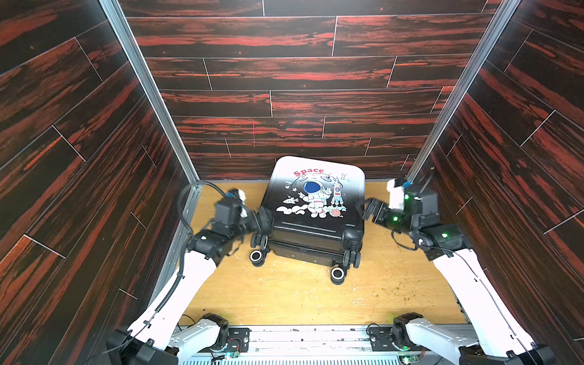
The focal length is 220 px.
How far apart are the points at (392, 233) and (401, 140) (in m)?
0.629
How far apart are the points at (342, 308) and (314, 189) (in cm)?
45.9
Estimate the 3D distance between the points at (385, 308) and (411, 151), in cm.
75.3
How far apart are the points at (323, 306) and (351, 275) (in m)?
0.169
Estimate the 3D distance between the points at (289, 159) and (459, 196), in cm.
70.1
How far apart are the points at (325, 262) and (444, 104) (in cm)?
82.0
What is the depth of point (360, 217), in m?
0.795
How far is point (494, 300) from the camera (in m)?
0.406
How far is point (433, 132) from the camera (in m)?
1.006
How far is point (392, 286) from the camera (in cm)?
87.7
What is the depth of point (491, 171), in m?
0.740
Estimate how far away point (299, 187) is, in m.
0.886
